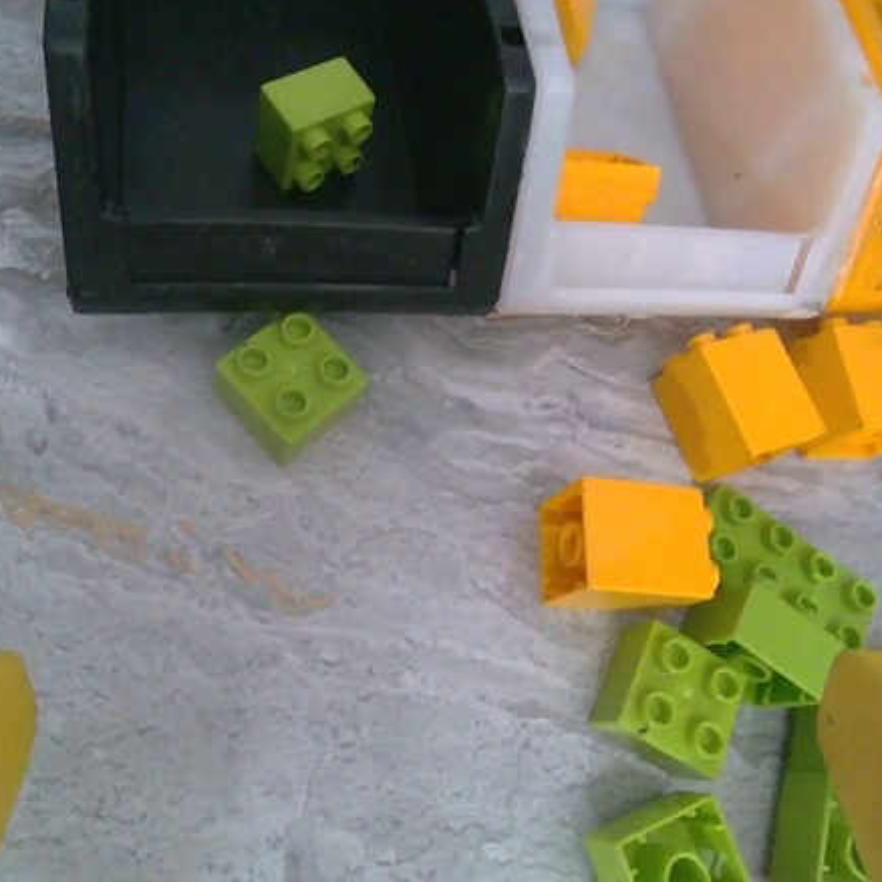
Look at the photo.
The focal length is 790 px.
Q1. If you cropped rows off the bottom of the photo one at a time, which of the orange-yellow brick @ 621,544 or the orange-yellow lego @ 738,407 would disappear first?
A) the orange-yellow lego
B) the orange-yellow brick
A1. B

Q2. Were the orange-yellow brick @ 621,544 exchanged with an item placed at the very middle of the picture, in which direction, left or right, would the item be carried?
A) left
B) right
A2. B

